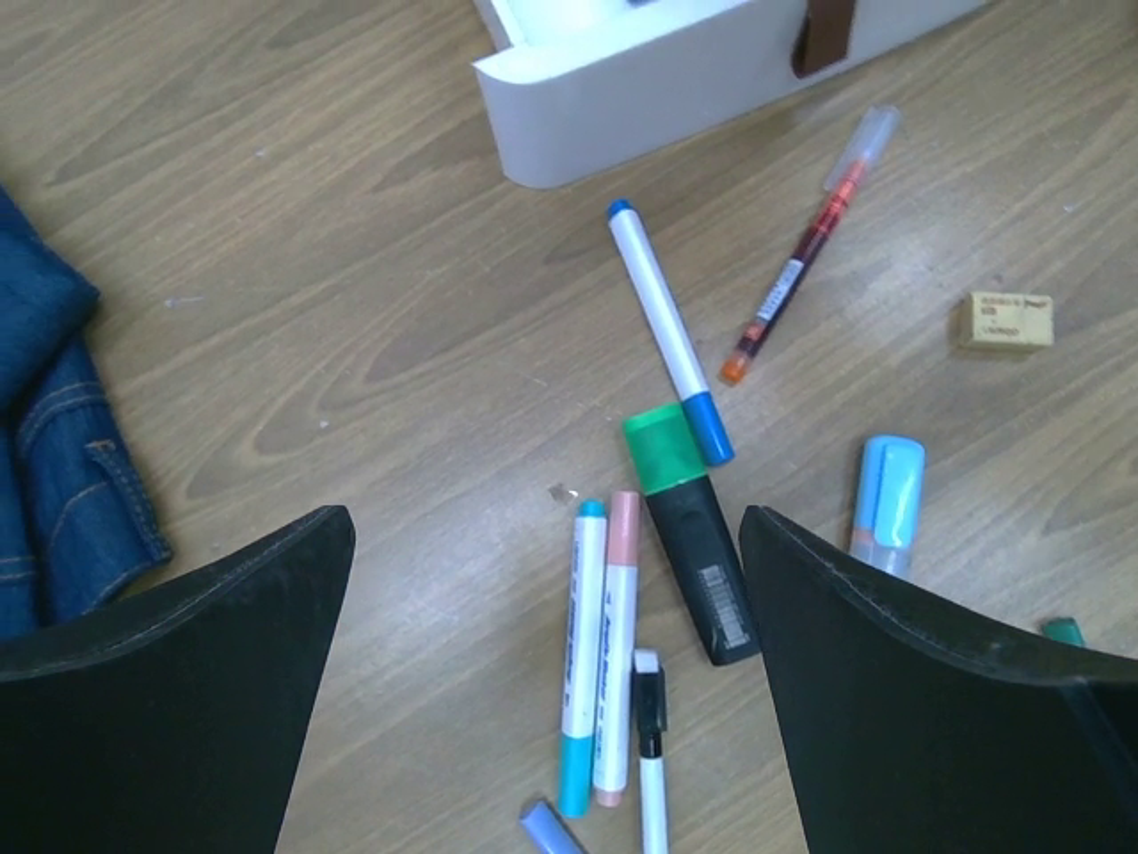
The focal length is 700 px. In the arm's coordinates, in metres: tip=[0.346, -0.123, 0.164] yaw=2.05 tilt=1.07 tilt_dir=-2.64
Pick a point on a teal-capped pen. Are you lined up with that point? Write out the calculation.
Teal-capped pen: at (584, 659)
Going straight down, the gripper lands at: (573, 548)
Error right in the image ≈ 0.004 m
Error up in the image ≈ -0.044 m
Image right, in the arm's axes = (cos(yaw), sin(yaw)) = (cos(2.05), sin(2.05)) = (-0.461, 0.887)
Image up, in the arm's axes = (-sin(yaw), cos(yaw)) = (-0.887, -0.461)
Move = error right · image right + error up · image up = 0.004 · (-0.461, 0.887) + (-0.044) · (-0.887, -0.461) = (0.037, 0.024) m
New position = tip + move = (0.346, -0.123) + (0.037, 0.024) = (0.383, -0.099) m
Length of the move = √(0.037² + 0.024²) = 0.044 m
Lined up (within 0.02 m)? 0.044 ≥ 0.02, so no
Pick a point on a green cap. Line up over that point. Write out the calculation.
Green cap: at (665, 449)
Going straight down, the gripper lands at: (573, 548)
Error right in the image ≈ 0.038 m
Error up in the image ≈ 0.039 m
Image right, in the arm's axes = (cos(yaw), sin(yaw)) = (cos(2.05), sin(2.05)) = (-0.461, 0.887)
Image up, in the arm's axes = (-sin(yaw), cos(yaw)) = (-0.887, -0.461)
Move = error right · image right + error up · image up = 0.038 · (-0.461, 0.887) + 0.039 · (-0.887, -0.461) = (-0.052, 0.016) m
New position = tip + move = (0.346, -0.123) + (-0.052, 0.016) = (0.294, -0.107) m
Length of the move = √((-0.052)² + 0.016²) = 0.054 m
Lined up before moving (within 0.02 m)? 0.054 ≥ 0.02, so no
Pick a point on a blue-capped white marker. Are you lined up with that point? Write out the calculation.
Blue-capped white marker: at (669, 331)
Going straight down, the gripper lands at: (573, 548)
Error right in the image ≈ 0.041 m
Error up in the image ≈ 0.090 m
Image right, in the arm's axes = (cos(yaw), sin(yaw)) = (cos(2.05), sin(2.05)) = (-0.461, 0.887)
Image up, in the arm's axes = (-sin(yaw), cos(yaw)) = (-0.887, -0.461)
Move = error right · image right + error up · image up = 0.041 · (-0.461, 0.887) + 0.090 · (-0.887, -0.461) = (-0.099, -0.005) m
New position = tip + move = (0.346, -0.123) + (-0.099, -0.005) = (0.247, -0.128) m
Length of the move = √((-0.099)² + (-0.005)²) = 0.099 m
Lined up (within 0.02 m)? 0.099 ≥ 0.02, so no
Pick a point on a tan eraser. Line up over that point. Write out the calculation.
Tan eraser: at (1003, 321)
Going straight down, the gripper lands at: (573, 548)
Error right in the image ≈ 0.179 m
Error up in the image ≈ 0.092 m
Image right, in the arm's axes = (cos(yaw), sin(yaw)) = (cos(2.05), sin(2.05)) = (-0.461, 0.887)
Image up, in the arm's axes = (-sin(yaw), cos(yaw)) = (-0.887, -0.461)
Move = error right · image right + error up · image up = 0.179 · (-0.461, 0.887) + 0.092 · (-0.887, -0.461) = (-0.164, 0.116) m
New position = tip + move = (0.346, -0.123) + (-0.164, 0.116) = (0.182, -0.007) m
Length of the move = √((-0.164)² + 0.116²) = 0.201 m
Lined up before moving (within 0.02 m)? 0.201 ≥ 0.02, so no
